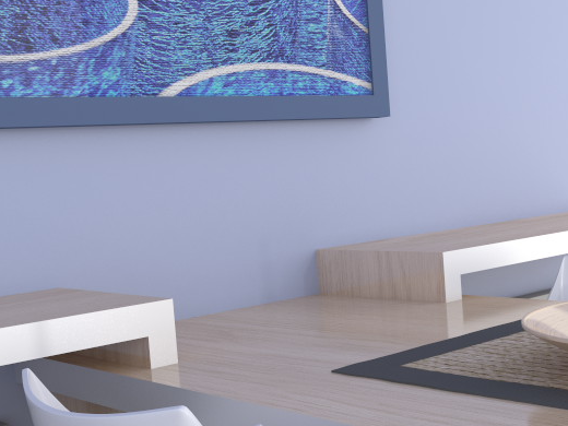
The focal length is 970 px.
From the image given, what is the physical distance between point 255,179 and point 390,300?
473 mm

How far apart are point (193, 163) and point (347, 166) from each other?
522 mm

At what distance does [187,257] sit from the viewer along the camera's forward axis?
2.39 metres

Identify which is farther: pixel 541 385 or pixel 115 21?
pixel 115 21

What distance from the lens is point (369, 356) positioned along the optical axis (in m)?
1.74

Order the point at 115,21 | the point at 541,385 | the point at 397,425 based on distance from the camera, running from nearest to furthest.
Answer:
1. the point at 397,425
2. the point at 541,385
3. the point at 115,21

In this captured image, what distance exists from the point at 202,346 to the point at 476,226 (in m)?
1.34

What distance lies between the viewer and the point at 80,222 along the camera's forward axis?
2211 mm

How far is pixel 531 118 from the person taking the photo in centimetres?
329

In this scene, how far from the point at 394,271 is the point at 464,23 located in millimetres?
1030

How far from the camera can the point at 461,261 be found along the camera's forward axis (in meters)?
2.35

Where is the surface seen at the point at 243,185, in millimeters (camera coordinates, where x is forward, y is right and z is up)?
(2505, -105, 71)

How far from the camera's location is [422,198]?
2937mm

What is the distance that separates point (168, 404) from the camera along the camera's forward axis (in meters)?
1.64

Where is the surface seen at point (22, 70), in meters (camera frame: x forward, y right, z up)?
(2.06, -0.54, 0.30)

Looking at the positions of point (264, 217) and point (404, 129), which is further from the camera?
point (404, 129)

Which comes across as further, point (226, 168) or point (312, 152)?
point (312, 152)

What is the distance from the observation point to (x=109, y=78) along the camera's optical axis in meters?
2.19

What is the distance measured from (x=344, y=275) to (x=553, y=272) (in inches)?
43.7

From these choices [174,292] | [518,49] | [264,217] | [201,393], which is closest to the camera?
[201,393]

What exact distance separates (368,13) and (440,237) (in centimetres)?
66

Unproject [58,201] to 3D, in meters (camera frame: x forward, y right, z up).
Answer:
(2.18, -0.50, 0.02)

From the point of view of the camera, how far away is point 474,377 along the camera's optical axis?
1.49m
